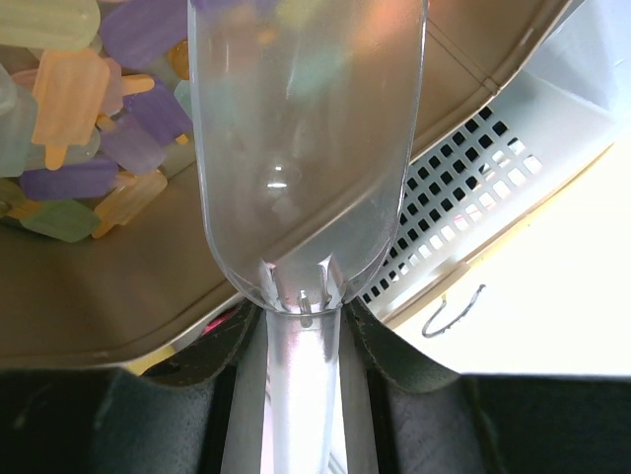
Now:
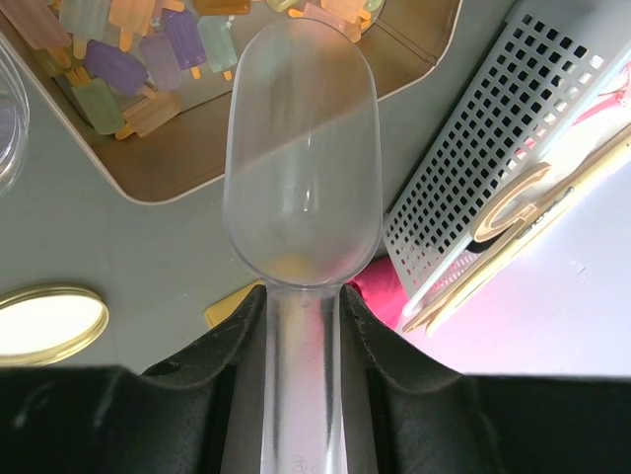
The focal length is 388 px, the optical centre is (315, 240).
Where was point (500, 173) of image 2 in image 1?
[411, 255]
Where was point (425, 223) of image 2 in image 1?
hidden
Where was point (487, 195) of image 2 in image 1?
[394, 275]
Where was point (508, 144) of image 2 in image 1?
[423, 225]
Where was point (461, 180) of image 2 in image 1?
hidden
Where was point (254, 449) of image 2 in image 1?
on the gripper
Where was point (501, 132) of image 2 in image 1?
[417, 209]
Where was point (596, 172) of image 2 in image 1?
[498, 248]
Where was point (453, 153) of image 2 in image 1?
hidden
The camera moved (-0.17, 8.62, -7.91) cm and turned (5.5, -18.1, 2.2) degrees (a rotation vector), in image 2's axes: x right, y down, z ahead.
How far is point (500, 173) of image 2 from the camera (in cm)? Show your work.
In image 1: (411, 255)
Lens distortion: small
With the camera's turn undone = (411, 255) rotated by (-5.5, 18.1, -2.2) degrees = (560, 291)
Disparity in y = 291 - 173 = 118 px
Pixels from centre = 291 - 240 = 51 px
Depth = (focal length * move down - pixels from centre * move ahead) / disparity = (388 * 8.62 - 51 * (-7.91)) / 118 = (3344.56 - (-403.41)) / 118 = 3747.97 / 118 = 31.8 cm
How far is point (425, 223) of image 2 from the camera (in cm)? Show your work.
In image 1: hidden, so can't triangulate
Depth ~ 39.2 cm
